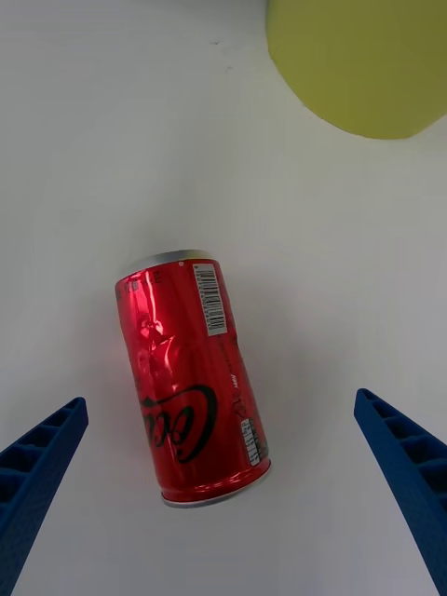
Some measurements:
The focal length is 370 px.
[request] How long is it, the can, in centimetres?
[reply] 10 centimeters
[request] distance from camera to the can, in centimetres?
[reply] 15 centimeters
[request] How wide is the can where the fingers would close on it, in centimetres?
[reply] 5 centimeters
